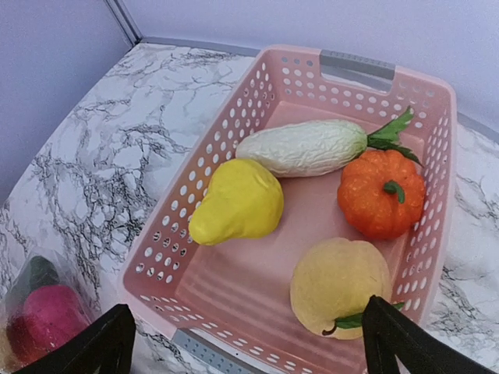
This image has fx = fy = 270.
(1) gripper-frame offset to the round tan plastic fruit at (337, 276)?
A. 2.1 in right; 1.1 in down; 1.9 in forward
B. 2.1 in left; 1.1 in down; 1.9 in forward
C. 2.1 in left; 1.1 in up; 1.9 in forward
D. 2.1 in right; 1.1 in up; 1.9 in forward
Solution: A
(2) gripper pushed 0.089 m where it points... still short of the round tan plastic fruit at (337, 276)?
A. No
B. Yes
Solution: A
